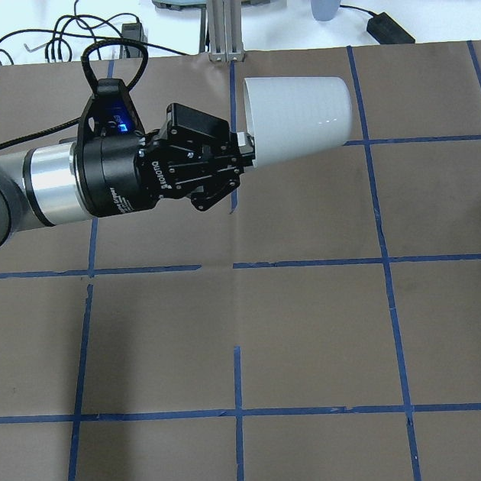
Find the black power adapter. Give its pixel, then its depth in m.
(384, 28), 1.155 m
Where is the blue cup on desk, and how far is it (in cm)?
(323, 10), 117.9 cm
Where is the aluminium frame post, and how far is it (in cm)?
(225, 30), 99.7 cm
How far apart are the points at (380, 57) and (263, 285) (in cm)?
53.8
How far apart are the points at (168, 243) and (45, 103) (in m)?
0.407
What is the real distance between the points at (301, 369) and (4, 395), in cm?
45.1
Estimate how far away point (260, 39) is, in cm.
120.3
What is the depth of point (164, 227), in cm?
91.8
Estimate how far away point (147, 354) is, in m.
0.830
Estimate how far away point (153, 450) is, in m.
0.769
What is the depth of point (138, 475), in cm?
75.4
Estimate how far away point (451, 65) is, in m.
1.037
